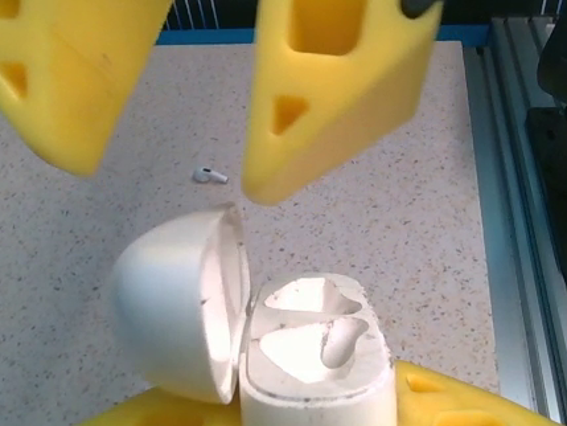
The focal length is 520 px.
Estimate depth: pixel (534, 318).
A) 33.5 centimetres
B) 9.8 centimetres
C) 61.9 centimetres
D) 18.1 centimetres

A

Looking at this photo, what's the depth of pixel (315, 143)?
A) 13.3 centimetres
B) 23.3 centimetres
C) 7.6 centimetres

C

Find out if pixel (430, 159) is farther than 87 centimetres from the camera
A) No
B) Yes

A

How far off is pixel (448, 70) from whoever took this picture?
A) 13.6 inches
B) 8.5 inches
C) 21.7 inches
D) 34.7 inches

C

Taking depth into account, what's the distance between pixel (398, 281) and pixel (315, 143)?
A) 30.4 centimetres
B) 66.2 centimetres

A

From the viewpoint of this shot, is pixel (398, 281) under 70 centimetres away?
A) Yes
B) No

A

